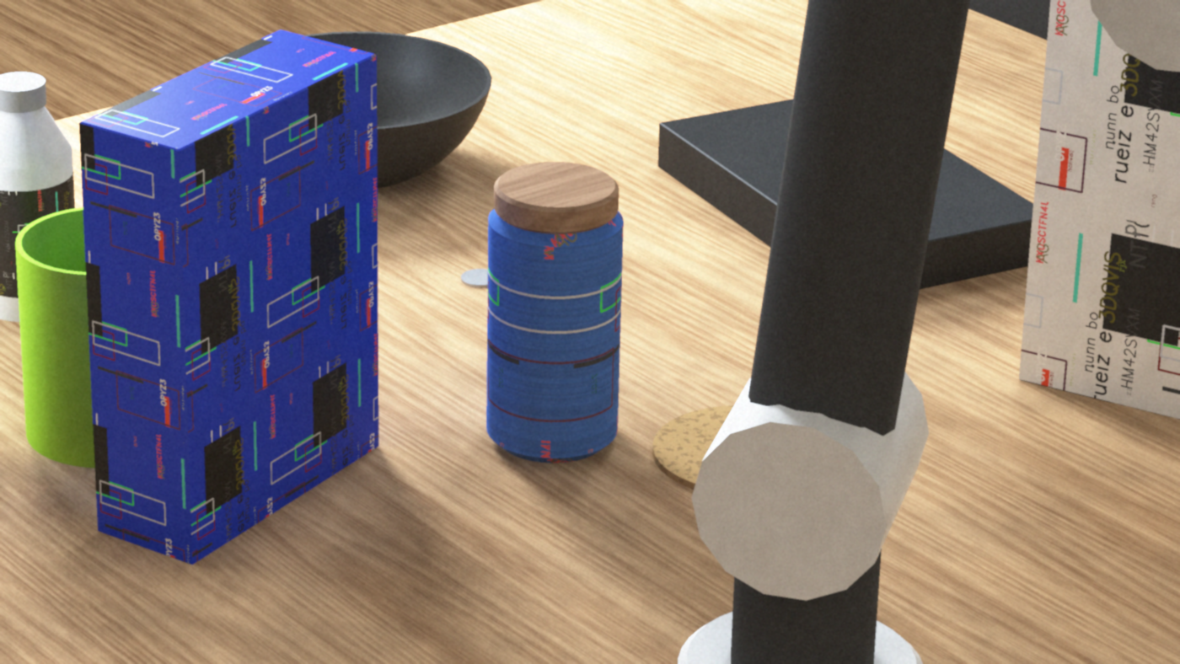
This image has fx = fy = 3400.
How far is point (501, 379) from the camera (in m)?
1.78
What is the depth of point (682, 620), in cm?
164.4
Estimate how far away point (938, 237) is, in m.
1.99
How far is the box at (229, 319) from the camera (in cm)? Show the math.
Real size ~ 24.3 cm
Edges: (227, 53), (231, 538)
Size in pixels = sqrt((231 - 227)**2 + (538 - 53)**2) = 485 px
Distance from the camera = focal length * real size / size in pixels = 3400 * 24.3 / 485 = 170.4 cm
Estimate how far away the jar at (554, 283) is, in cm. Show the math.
Real size ~ 15.8 cm
Edges: (553, 463), (556, 162)
Size in pixels = sqrt((556 - 553)**2 + (463 - 162)**2) = 301 px
Distance from the camera = focal length * real size / size in pixels = 3400 * 15.8 / 301 = 178.5 cm
